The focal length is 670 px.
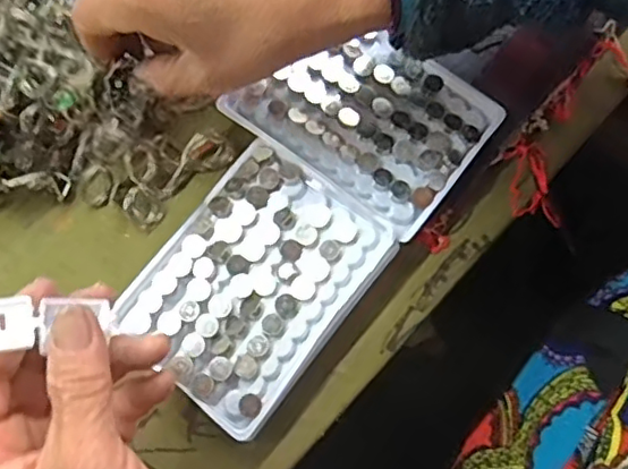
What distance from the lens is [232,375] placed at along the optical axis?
32.6 cm

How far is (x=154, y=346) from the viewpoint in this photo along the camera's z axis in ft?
0.85

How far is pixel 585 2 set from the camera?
27.6cm

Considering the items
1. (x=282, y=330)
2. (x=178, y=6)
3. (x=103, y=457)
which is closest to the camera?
(x=103, y=457)

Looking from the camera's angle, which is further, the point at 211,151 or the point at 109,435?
the point at 211,151

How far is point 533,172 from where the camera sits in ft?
1.22

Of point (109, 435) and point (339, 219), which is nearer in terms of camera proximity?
point (109, 435)

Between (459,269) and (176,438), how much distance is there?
172 millimetres

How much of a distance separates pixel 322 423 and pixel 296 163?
0.14 m

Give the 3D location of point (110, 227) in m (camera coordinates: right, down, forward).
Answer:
(-0.113, -0.004, 0.372)

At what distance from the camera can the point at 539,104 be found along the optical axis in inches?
14.90

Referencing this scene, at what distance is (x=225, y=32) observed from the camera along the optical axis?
0.28m

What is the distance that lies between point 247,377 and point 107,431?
3.97 inches

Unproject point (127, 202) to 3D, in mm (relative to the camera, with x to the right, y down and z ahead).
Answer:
(-101, -18, 363)

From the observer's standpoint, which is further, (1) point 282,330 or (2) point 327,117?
(2) point 327,117

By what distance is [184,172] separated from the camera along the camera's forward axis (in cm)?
37.5

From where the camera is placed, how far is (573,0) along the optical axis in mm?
270

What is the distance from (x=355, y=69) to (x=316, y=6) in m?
0.10

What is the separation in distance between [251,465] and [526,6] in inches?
9.75

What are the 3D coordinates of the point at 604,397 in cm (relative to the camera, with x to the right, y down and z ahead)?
(17.5, 9.8, 40.4)

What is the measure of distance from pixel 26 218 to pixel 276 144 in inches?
5.75

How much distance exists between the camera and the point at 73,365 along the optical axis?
23.7 cm

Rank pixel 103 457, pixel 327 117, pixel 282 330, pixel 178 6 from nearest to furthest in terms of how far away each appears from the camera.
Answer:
pixel 103 457 → pixel 178 6 → pixel 282 330 → pixel 327 117
